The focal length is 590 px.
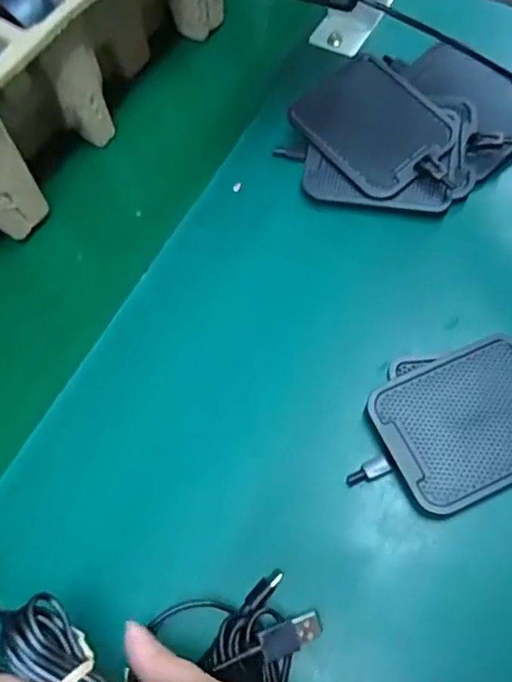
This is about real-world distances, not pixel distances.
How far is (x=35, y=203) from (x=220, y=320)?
0.14 meters

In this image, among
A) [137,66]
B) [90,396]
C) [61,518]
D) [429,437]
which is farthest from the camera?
[137,66]

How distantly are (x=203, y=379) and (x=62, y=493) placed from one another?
0.383 feet

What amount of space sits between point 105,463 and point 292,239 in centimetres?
20.0

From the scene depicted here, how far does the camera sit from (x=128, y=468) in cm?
38.5

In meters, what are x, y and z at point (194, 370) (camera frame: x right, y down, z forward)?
(-0.042, 0.021, 0.417)

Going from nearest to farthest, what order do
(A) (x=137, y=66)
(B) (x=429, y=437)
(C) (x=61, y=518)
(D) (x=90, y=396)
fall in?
(B) (x=429, y=437)
(C) (x=61, y=518)
(D) (x=90, y=396)
(A) (x=137, y=66)

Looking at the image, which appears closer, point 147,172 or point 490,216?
point 490,216

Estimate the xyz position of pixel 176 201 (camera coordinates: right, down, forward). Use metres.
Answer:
(-0.064, -0.113, 0.493)

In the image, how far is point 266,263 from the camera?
0.43 meters

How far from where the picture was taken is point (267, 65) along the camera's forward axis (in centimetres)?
52.1

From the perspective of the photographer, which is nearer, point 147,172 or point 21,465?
point 21,465

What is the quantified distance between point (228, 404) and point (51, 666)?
200 millimetres

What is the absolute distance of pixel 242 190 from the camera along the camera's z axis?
41.9cm

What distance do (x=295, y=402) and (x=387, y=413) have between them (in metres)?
0.10

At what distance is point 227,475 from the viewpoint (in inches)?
15.57

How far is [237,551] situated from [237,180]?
24.9 centimetres

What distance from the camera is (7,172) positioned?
380 millimetres

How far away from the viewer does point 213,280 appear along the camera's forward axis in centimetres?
42.5

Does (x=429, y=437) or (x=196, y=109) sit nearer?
(x=429, y=437)

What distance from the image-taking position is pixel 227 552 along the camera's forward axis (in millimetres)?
363

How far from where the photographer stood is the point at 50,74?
389 millimetres

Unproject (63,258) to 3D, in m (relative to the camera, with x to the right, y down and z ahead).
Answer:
(-0.144, -0.062, 0.459)
